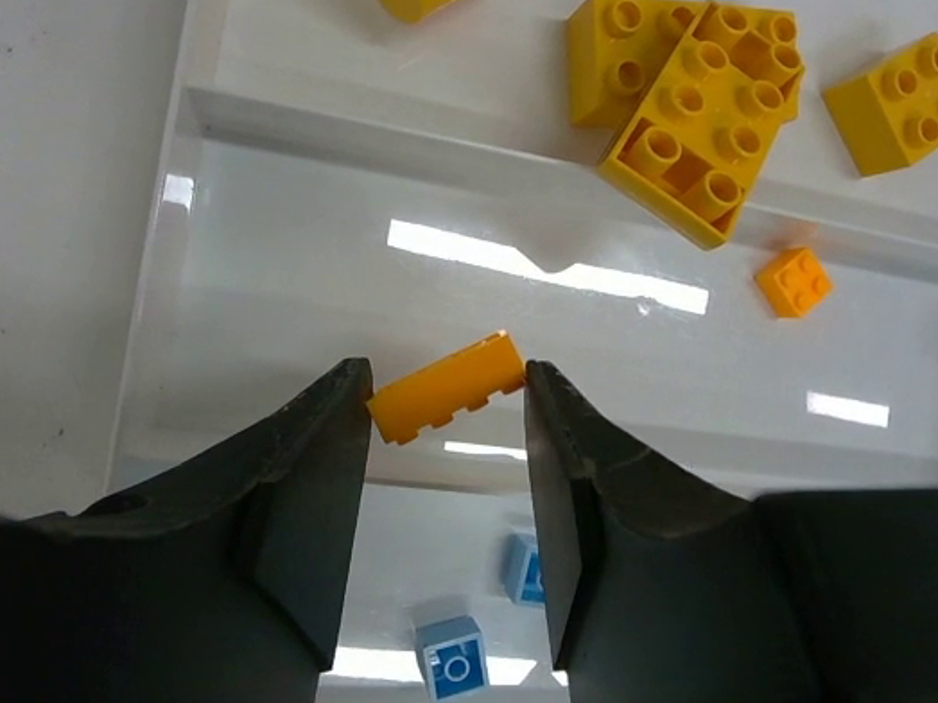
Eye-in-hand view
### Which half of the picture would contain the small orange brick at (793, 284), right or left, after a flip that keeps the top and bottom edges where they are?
Left

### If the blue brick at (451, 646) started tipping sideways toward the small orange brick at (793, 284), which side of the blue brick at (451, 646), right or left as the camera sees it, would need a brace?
Right

